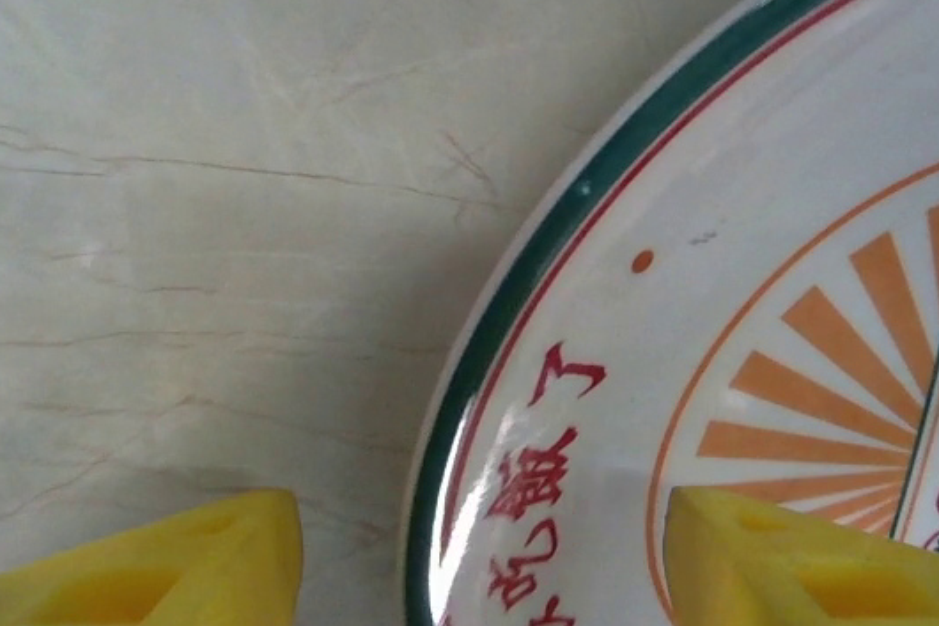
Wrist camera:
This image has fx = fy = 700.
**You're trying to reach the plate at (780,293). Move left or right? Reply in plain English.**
The plate at (780,293) lies to the gripper's right.

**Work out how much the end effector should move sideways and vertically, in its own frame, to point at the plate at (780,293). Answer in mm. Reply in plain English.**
The in-plane displacement from the gripper axis to the plate at (780,293) amounts to 42 mm to the right and 25 mm up.

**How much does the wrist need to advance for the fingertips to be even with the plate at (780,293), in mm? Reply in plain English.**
The gripper's remaining advance to be level with the plate at (780,293) is 18 mm.

